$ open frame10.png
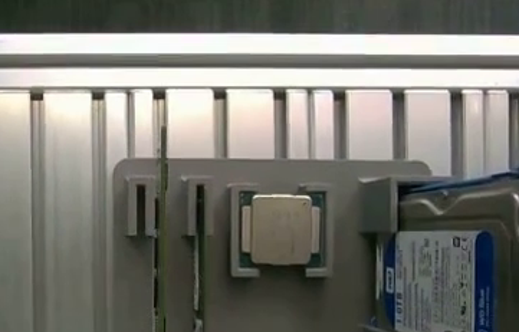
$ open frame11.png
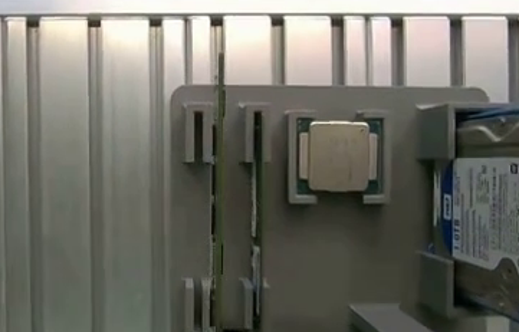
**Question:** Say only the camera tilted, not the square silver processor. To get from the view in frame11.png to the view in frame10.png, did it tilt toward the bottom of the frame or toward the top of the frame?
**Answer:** toward the top of the frame

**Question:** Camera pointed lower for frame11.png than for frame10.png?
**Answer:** yes

